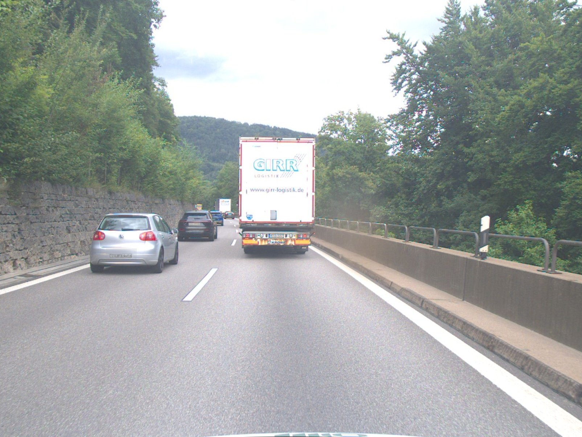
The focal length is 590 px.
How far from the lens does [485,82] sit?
30.9 meters

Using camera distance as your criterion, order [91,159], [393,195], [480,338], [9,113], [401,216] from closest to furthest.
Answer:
[480,338] < [9,113] < [91,159] < [401,216] < [393,195]

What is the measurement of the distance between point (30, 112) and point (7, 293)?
16.6 feet

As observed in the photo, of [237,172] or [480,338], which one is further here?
[237,172]

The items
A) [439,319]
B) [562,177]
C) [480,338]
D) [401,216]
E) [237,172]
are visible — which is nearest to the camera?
[480,338]

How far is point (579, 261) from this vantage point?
75.6 ft

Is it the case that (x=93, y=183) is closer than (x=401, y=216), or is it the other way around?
(x=93, y=183)

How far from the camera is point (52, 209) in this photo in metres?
17.5

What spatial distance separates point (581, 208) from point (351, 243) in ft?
28.4

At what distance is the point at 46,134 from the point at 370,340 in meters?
14.0

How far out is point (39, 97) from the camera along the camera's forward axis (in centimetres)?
1590

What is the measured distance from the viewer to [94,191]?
22391 mm

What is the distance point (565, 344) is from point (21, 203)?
13119 mm

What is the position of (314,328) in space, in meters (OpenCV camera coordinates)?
(0.32, 1.42, 7.99)

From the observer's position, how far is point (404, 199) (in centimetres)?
4083

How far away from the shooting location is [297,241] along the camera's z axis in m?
19.5

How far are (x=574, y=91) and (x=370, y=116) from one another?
33705mm

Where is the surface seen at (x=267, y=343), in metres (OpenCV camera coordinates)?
(-0.27, 1.40, 6.91)

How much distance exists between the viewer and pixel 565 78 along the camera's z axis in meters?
23.6

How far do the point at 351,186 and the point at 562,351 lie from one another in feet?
172

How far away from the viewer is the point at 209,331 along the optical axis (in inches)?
299

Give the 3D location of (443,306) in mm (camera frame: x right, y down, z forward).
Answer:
(2311, 1272, 8884)

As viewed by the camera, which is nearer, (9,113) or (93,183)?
(9,113)
